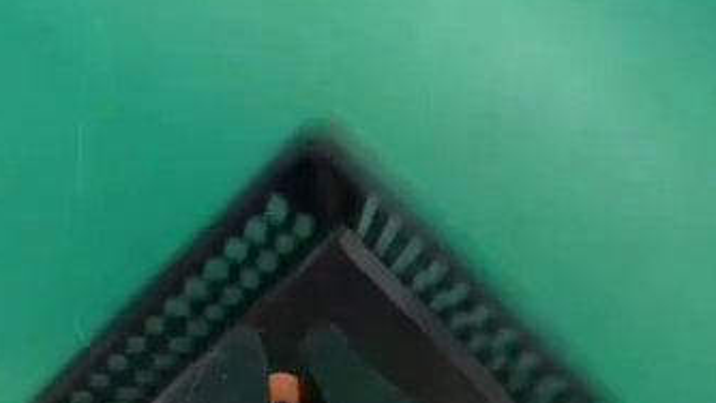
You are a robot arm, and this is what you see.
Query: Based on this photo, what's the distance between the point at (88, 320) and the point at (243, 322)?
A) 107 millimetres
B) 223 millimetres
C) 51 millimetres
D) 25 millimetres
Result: C)
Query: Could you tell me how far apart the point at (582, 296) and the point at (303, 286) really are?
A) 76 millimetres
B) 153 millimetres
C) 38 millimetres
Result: A)
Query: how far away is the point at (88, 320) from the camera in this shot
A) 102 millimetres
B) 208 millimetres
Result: B)
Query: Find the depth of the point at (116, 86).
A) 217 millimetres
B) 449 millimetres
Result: A)
